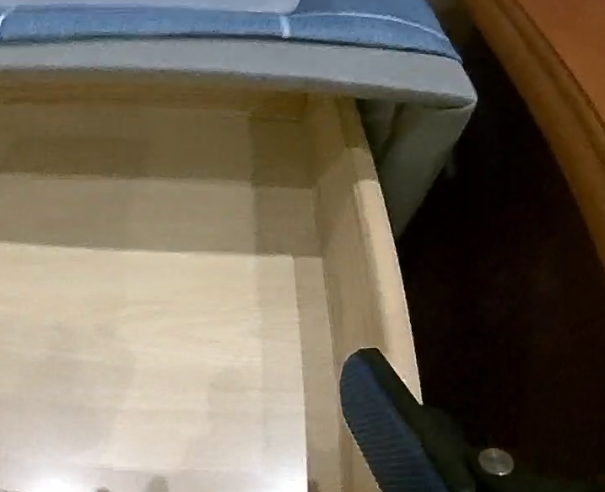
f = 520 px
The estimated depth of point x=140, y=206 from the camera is 0.311 meters.
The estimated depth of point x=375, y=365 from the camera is 0.105 meters.
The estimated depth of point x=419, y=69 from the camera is 0.228 meters.
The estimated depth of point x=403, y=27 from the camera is 0.236 meters.
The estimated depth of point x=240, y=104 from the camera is 0.361 meters.
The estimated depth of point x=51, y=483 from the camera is 0.212 meters.
